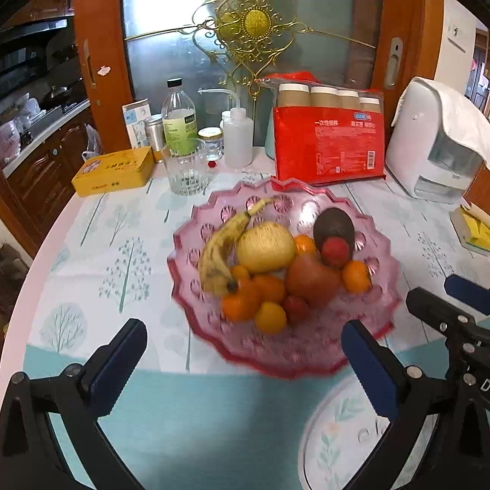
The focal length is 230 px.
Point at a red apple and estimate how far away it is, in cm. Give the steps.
Location: (313, 279)
Edge pixels: (289, 267), (336, 295)
Apparent span = √((336 − 289)² + (295 − 267)²) = 55 px
Real span ≈ 6.4 cm
Depth = focal length × real span / apparent span = 230 × 6.4 / 55 = 26.8 cm
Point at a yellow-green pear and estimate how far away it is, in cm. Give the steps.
Location: (265, 247)
Edge pixels: (235, 255), (294, 240)
Apparent span = √((294 − 235)² + (255 − 240)²) = 61 px
Real span ≈ 7.2 cm
Depth = focal length × real span / apparent span = 230 × 7.2 / 61 = 27.1 cm
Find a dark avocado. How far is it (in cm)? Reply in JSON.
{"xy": [333, 227], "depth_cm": 27.1}
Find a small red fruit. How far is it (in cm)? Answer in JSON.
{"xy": [335, 252], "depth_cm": 24.8}
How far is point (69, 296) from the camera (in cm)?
28.4
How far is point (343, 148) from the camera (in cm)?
38.3
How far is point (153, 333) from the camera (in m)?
0.26
